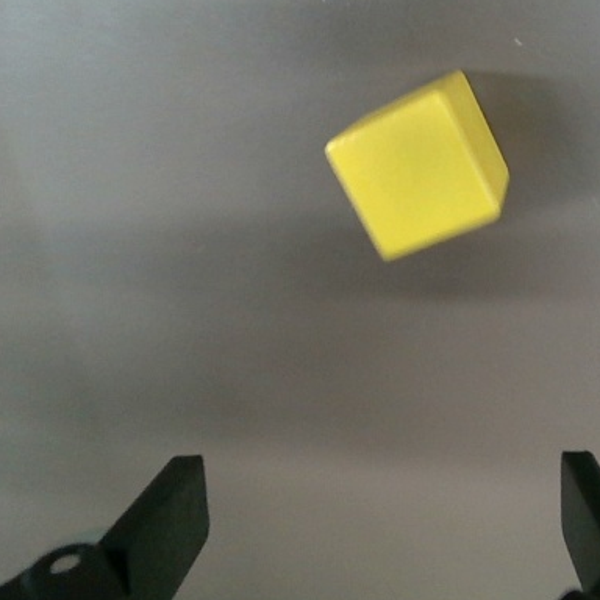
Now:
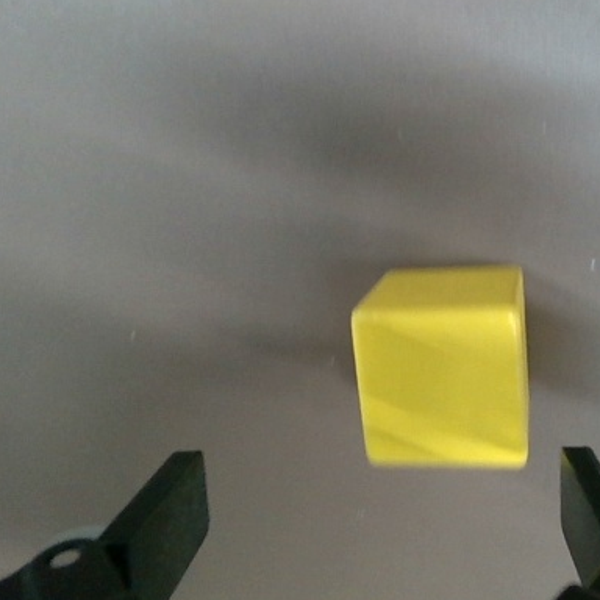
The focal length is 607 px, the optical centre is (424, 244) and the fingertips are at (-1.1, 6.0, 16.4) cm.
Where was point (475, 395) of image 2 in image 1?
[437, 174]
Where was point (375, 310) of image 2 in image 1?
[343, 136]
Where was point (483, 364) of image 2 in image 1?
[434, 141]
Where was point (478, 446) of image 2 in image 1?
[457, 212]
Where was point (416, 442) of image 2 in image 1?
[409, 223]
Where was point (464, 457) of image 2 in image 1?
[450, 225]
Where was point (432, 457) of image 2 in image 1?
[426, 231]
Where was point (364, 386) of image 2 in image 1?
[355, 194]
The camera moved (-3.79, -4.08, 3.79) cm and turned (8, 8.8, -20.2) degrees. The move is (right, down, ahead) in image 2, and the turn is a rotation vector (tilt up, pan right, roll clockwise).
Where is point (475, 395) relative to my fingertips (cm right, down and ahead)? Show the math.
Same point in image 1: (437, 174)
Lens distortion: small
Corrected for the turn = (437, 174) rotated by (-8, -8.8, 20.2) degrees = (354, 250)
Disparity in y = 250 − 395 = -145 px
Pixels from centre = 250 − 244 = 6 px
Depth = (focal length × move down − pixels from centre × move ahead) ÷ disparity = (607 × (-4.08) − 6 × 3.79) ÷ (-145) = (-2476.56 − 22.74) ÷ (-145) = -2499.3 ÷ (-145) = 17.2 cm
Right of the camera = (x − centre x) × depth ÷ focal length = (475 − 424) × 17.2 ÷ 607 = 1.4 cm
Down from the camera = (y − centre y) × depth ÷ focal length = (395 − 244) × 17.2 ÷ 607 = 4.3 cm
Offset = (right, down, depth) − fingertips = (1.4, 4.3, 17.2) − (-1.1, 6.0, 16.4) = (2.5, -1.7, 0.8) cm
Between the fingers? maybe
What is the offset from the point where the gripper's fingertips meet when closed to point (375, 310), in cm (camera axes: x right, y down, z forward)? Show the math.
Same point in image 1: (343, 136)
Lens distortion: small
Corrected for the turn = (343, 136) rotated by (-8, -8.8, 20.2) degrees = (278, 181)
Disparity in y = 181 − 310 = -129 px
Pixels from centre = 181 − 244 = -63 px
Depth = (focal length × move down − pixels from centre × move ahead) ÷ disparity = (607 × (-4.08) − (-63) × 3.79) ÷ (-129) = (-2476.56 − (-238.77)) ÷ (-129) = -2237.79 ÷ (-129) = 17.3 cm
Right of the camera = (x − centre x) × depth ÷ focal length = (375 − 424) × 17.3 ÷ 607 = -1.4 cm
Down from the camera = (y − centre y) × depth ÷ focal length = (310 − 244) × 17.3 ÷ 607 = 1.9 cm
Offset = (right, down, depth) − fingertips = (-1.4, 1.9, 17.3) − (-1.1, 6.0, 16.4) = (-0.3, -4.1, 0.9) cm
Between the fingers? no
